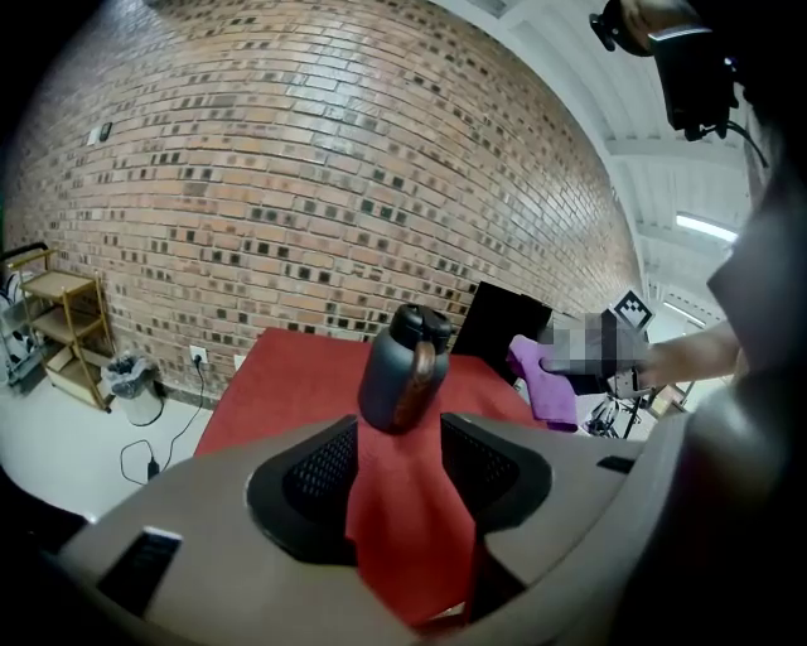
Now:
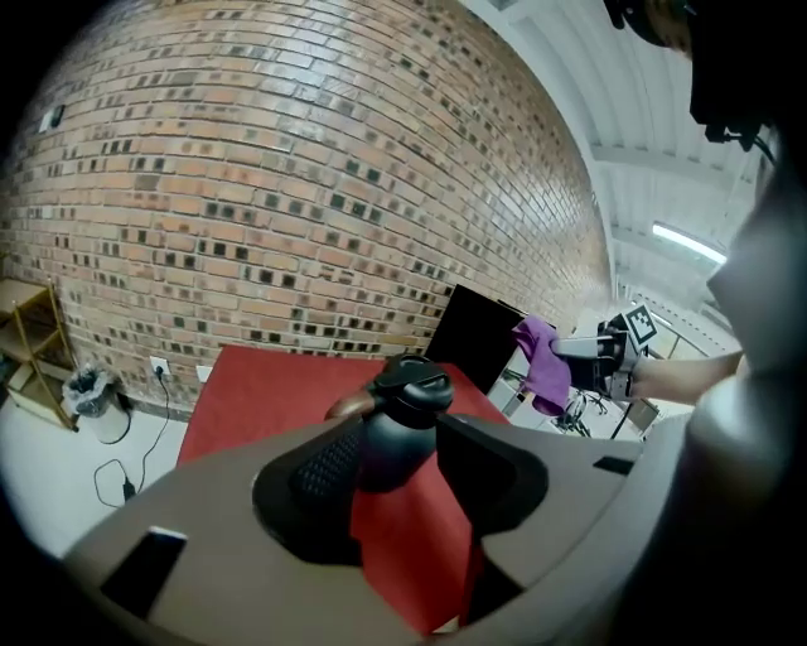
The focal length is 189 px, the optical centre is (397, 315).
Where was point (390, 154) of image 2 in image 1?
[411, 163]
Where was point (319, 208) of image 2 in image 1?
[351, 212]
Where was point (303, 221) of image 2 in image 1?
[337, 224]
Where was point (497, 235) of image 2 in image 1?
[517, 233]
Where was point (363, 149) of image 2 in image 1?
[388, 159]
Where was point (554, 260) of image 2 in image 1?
[578, 258]
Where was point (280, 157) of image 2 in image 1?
[316, 168]
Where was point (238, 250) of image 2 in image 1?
[280, 249]
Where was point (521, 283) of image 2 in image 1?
[546, 281]
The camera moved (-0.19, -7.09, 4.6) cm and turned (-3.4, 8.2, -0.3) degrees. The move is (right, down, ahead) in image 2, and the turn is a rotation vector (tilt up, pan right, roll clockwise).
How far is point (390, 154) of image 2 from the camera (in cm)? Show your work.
Same point in image 1: (411, 163)
Lens distortion: too large to triangulate
Depth by eye ≈ 53.6 cm
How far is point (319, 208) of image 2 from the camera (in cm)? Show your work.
Same point in image 1: (351, 212)
Lens distortion: too large to triangulate
Depth by eye ≈ 54.1 cm
